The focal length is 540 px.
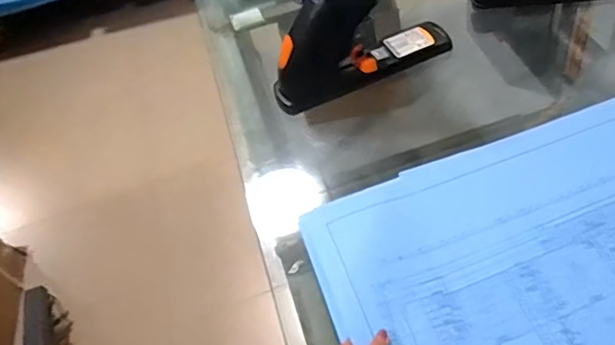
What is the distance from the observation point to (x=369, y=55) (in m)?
0.941

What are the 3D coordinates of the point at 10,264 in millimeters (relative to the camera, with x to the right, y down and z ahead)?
(-983, 319, 2083)

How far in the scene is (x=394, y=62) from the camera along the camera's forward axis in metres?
0.939

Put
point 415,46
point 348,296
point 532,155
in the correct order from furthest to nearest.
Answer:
point 415,46 → point 532,155 → point 348,296

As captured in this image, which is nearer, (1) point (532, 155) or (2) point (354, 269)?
(2) point (354, 269)

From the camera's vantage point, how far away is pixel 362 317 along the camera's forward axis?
2.101 ft

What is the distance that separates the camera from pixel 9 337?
1734 millimetres

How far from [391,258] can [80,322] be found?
63.15 inches

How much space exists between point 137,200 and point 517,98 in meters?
1.393

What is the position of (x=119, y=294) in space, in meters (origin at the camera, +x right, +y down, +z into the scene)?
(-0.607, 0.415, 1.981)

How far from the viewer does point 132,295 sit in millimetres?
1956

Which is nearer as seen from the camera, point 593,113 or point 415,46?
point 593,113

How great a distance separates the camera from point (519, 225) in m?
0.705

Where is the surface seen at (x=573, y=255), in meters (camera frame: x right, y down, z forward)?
(0.352, 0.110, 0.657)

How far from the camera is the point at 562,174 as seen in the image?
2.408 ft

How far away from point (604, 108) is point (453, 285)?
0.408 m

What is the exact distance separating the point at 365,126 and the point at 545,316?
1506 mm

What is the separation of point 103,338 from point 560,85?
90.09 inches

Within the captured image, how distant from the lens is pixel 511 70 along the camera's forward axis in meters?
2.060

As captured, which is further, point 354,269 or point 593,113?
point 593,113

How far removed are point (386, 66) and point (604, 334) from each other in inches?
22.05

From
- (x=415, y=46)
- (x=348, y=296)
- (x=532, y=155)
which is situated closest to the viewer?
(x=348, y=296)

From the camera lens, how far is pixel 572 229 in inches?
26.78
